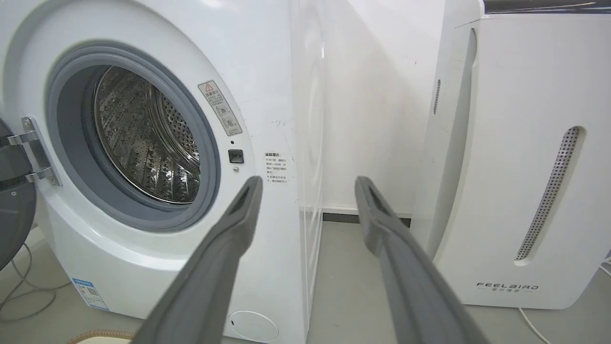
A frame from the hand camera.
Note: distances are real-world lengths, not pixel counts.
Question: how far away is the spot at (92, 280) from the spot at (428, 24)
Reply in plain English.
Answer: The estimated distance from the spot at (92, 280) to the spot at (428, 24) is 111.7cm.

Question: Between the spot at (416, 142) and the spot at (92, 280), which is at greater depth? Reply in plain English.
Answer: Checking the spot at (416, 142) against the spot at (92, 280), the farther from the camera turns out to be the spot at (416, 142).

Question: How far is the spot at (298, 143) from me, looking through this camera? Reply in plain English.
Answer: The distance from the camera to the spot at (298, 143) is 33.4cm.

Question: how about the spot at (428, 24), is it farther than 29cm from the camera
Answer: Yes

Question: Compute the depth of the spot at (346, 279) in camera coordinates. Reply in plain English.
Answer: Along the camera's viewing axis, the spot at (346, 279) is 72.0cm out.

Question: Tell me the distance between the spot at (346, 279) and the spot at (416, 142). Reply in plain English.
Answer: The spot at (346, 279) and the spot at (416, 142) sit about 50.2cm from each other.

